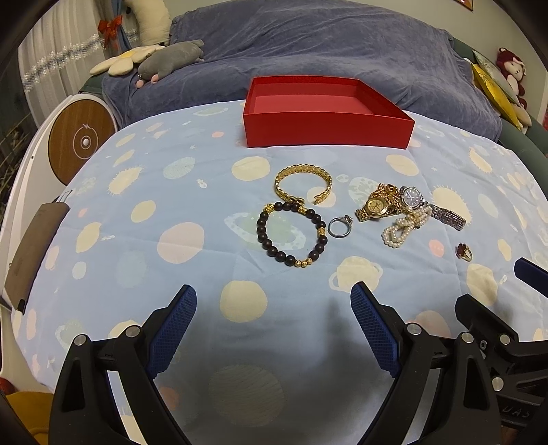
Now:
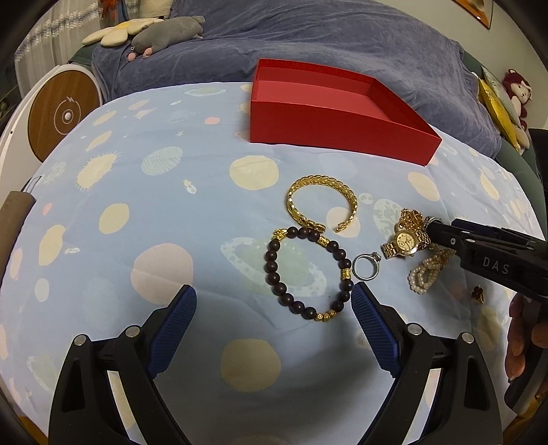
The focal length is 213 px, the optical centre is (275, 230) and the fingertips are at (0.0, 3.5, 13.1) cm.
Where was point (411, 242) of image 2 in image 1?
[381, 206]
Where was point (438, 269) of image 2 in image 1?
[411, 226]
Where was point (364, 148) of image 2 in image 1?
[347, 140]
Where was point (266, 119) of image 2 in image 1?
[259, 128]
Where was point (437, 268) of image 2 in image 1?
[410, 225]
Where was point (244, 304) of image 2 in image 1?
[239, 256]
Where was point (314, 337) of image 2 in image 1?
[294, 278]
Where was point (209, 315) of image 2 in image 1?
[213, 266]
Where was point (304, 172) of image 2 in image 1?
[289, 163]
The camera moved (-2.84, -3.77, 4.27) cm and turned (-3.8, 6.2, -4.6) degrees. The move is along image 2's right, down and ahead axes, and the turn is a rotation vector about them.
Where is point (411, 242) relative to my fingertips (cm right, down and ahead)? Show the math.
Same point in image 1: (381, 206)
Lens distortion: too large to triangulate
Depth ≈ 14.5 cm
Right of the camera ≈ 10.9 cm
Down from the camera ≈ 1.0 cm
From the fingertips = (right, down, depth) - fingertips = (10.9, 1.0, 14.5) - (0.0, 3.5, 13.1) = (10.9, -2.5, 1.4) cm
Between the fingers? no
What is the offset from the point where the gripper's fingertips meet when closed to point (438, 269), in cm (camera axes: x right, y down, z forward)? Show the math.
Same point in image 1: (411, 226)
Lens distortion: too large to triangulate
Depth ≈ 13.6 cm
Right of the camera ≈ 13.6 cm
Down from the camera ≈ 3.2 cm
From the fingertips = (right, down, depth) - fingertips = (13.6, 3.2, 13.6) - (0.0, 3.5, 13.1) = (13.6, -0.3, 0.5) cm
Between the fingers? no
